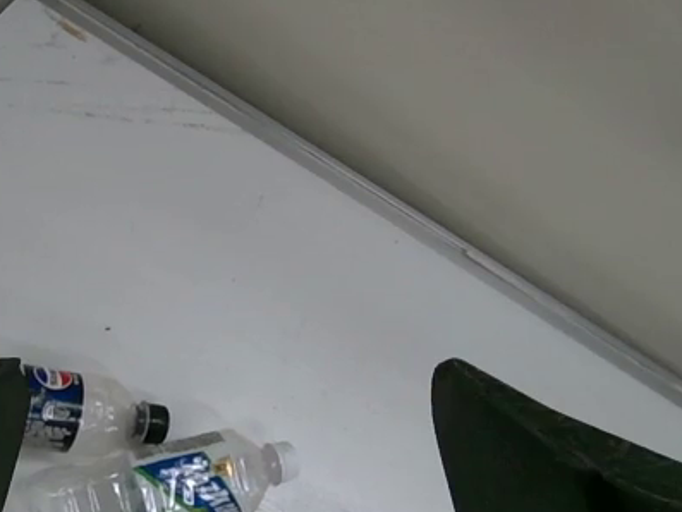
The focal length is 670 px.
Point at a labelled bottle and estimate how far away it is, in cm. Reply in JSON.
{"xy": [86, 416], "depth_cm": 45.7}
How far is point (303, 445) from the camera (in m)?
0.561
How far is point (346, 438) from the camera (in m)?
0.579
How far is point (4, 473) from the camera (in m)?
0.137
